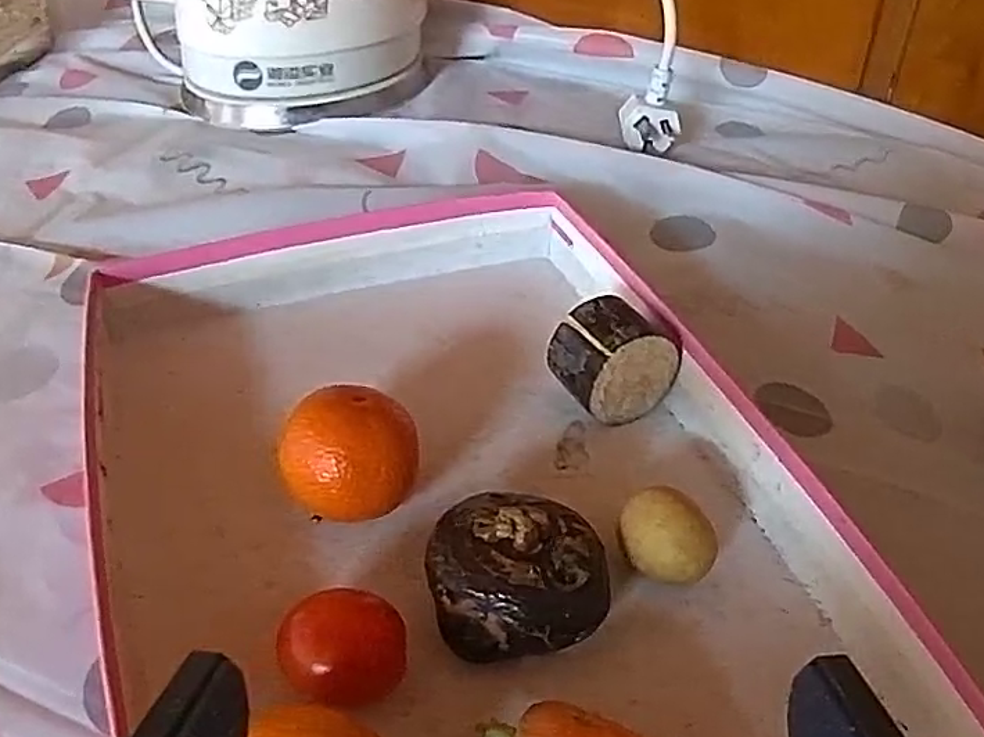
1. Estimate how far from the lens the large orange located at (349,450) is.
Approximately 0.215 m.
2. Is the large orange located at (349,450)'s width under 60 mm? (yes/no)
Yes.
